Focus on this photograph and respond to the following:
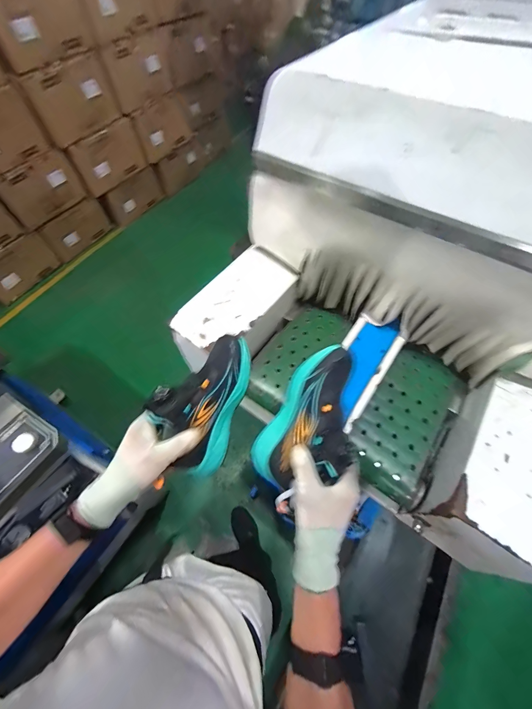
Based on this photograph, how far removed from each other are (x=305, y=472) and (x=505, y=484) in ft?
1.00

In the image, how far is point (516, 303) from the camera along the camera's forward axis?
429 millimetres

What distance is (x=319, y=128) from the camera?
0.46m

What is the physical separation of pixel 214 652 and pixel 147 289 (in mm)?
2314

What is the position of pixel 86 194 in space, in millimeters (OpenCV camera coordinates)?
(-1325, -1181, 2100)

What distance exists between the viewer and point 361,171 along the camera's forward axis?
17.95 inches

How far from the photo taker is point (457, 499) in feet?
1.33

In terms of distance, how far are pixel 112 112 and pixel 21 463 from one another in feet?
7.76

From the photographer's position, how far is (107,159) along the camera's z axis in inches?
81.19

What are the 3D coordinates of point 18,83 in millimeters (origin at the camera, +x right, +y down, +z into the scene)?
(-1360, -1492, 1564)

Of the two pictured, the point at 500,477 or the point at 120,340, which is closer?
the point at 500,477

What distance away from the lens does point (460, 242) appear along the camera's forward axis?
435mm

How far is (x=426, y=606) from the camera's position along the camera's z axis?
102.5 centimetres

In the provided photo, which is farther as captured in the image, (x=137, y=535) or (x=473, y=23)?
(x=137, y=535)

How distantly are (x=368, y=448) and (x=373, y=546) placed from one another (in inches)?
33.99

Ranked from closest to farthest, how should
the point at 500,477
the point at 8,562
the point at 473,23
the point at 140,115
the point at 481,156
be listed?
the point at 8,562
the point at 481,156
the point at 500,477
the point at 473,23
the point at 140,115

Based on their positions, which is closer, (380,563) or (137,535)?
(380,563)

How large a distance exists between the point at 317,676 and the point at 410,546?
973 millimetres

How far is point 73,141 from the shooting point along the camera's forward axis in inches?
73.87

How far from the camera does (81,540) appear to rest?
0.35 metres

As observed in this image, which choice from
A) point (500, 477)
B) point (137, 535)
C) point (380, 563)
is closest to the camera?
point (500, 477)

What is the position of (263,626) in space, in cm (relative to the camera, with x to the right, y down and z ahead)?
(-0.4, 42.3, 44.3)

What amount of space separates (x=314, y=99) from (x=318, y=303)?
38.5 cm
